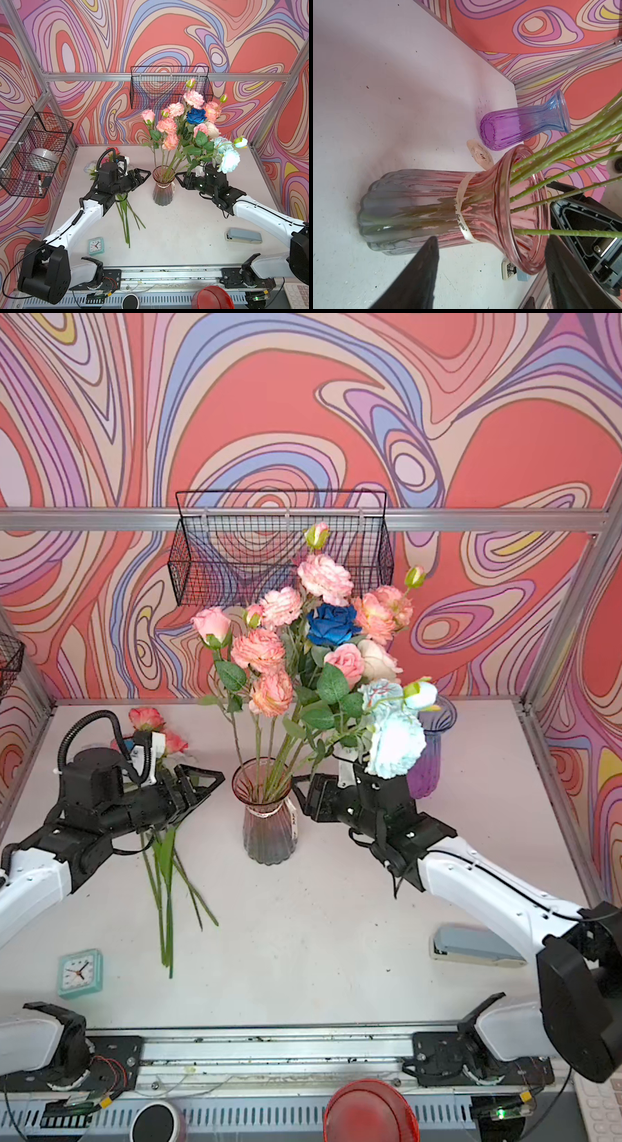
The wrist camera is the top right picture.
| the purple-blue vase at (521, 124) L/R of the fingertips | right |
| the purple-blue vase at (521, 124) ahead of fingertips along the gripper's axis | 38cm |
